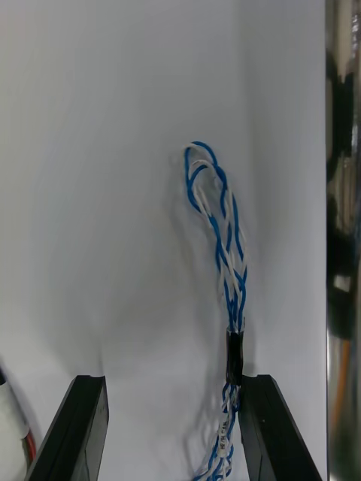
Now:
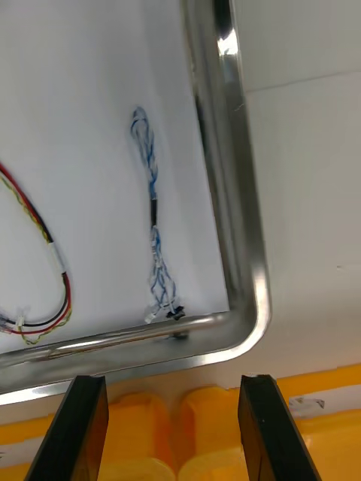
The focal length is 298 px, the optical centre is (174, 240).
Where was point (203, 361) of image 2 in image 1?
out of view
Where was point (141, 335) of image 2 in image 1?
out of view
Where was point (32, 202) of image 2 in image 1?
out of view
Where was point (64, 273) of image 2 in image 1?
[27, 432]
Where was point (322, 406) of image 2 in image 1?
out of view
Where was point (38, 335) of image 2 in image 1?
out of view
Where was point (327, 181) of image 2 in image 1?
out of view
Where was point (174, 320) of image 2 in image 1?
out of view
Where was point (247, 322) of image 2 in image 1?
out of view
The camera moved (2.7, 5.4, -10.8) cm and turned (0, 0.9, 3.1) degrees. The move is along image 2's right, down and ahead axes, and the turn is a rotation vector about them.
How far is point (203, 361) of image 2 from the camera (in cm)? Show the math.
In image 1: out of view, so can't triangulate
Estimated depth: about 21.9 cm
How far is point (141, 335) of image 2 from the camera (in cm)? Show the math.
In image 1: out of view, so can't triangulate
Estimated depth: about 23.9 cm
